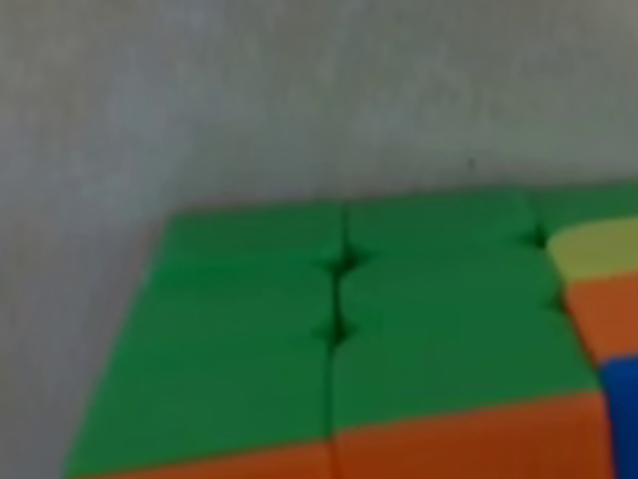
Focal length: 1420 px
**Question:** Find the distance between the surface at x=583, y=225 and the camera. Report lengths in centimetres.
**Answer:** 13.0 cm

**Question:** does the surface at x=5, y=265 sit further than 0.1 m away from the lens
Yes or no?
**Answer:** yes

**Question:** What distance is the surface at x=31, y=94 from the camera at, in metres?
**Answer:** 0.145 m

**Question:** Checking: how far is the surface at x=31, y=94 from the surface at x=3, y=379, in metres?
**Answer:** 0.030 m

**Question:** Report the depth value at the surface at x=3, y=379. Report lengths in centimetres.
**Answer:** 15.2 cm

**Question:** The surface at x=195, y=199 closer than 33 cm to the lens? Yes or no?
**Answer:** yes

